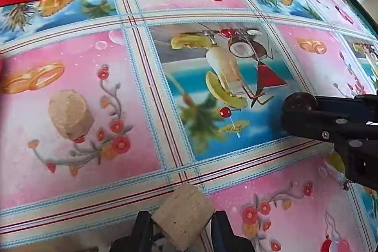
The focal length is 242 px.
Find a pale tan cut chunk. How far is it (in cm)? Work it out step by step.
Location: (182, 218)
Edge pixels: (165, 235), (204, 193)
Size in pixels = √((204 - 165)² + (235 - 193)²) = 57 px
Actual size ≈ 2.8 cm
Depth = focal length · actual size / size in pixels = 242 · 2.8 / 57 = 11.9 cm
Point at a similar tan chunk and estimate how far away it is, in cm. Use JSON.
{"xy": [72, 114], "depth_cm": 12.9}
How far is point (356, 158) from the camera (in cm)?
8.6
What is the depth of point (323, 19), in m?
0.275
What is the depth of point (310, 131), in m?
0.132
